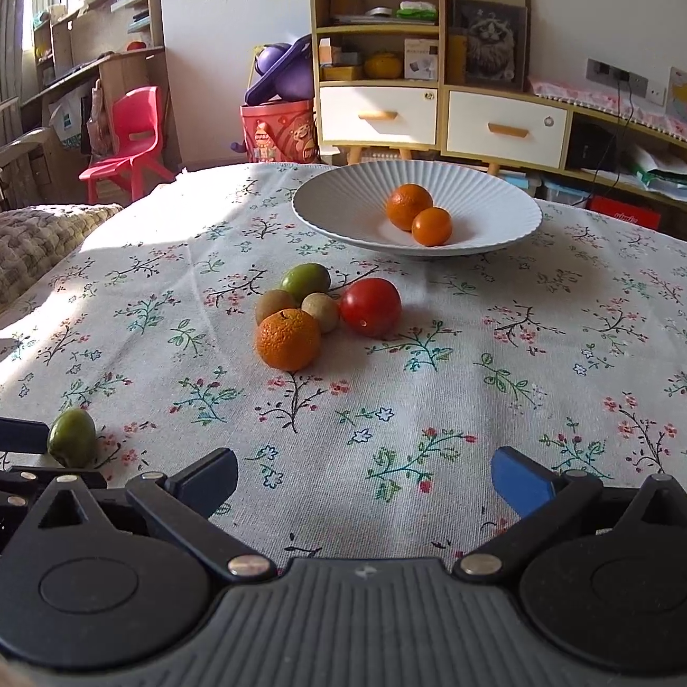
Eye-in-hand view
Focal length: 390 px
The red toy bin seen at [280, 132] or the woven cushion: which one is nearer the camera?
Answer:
woven cushion
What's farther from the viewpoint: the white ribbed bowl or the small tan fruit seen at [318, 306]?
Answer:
white ribbed bowl
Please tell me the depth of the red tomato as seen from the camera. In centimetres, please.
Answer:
22.4
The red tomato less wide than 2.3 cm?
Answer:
No.
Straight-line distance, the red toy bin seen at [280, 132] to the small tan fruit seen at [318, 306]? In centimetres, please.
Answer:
116.6
